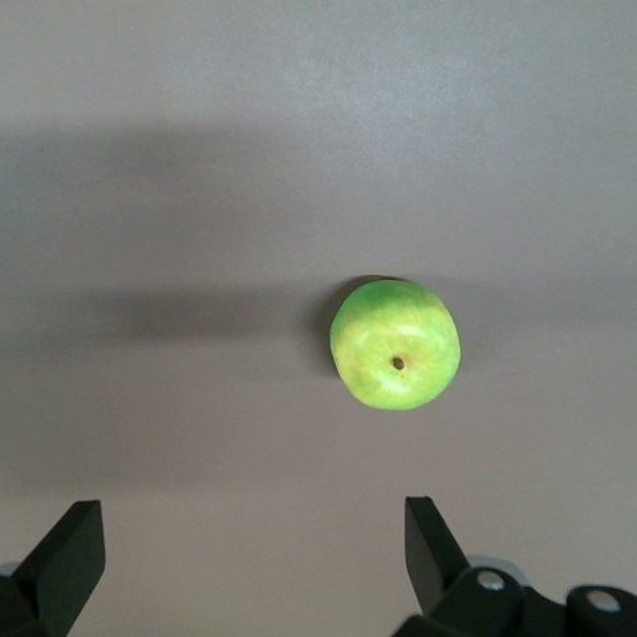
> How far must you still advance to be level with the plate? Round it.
There isn't a plate in this view.
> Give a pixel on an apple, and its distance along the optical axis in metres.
(396, 344), 0.30 m
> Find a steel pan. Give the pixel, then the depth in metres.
I don't see the steel pan anywhere in the frame.
